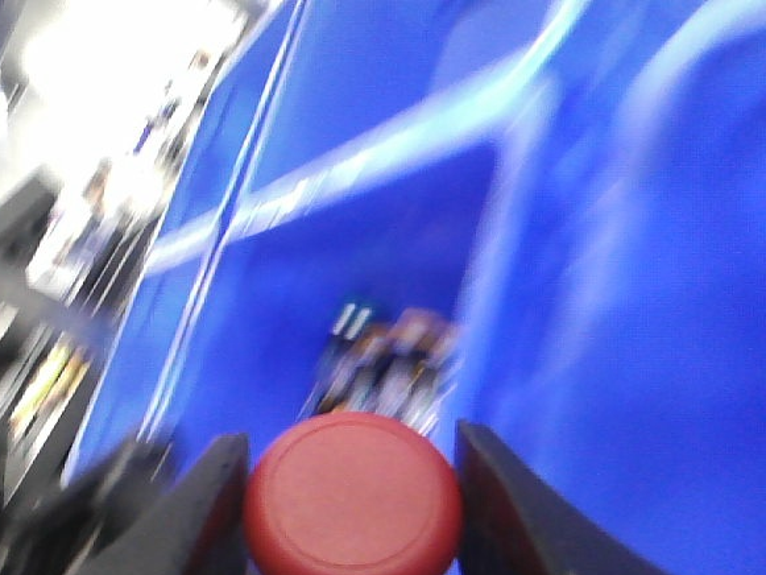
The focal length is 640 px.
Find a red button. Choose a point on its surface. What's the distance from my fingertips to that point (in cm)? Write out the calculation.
Where the fingertips would meet: at (353, 478), depth ≈ 11.7 cm
Red button: at (353, 501), depth ≈ 10.1 cm
Ahead = object depth − fingertip depth = 10.1 − 11.7 = -1.6 cm
Right of the fingertips ≈ 0.0 cm
Down from the fingertips ≈ -0.1 cm
Straight-line distance = √(ahead² + right² + down²) = √((-1.6)² + 0.0² + (-0.1)²) = 1.6 cm
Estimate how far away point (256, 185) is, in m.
0.630
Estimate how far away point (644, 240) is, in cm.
18.9
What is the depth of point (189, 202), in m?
0.983
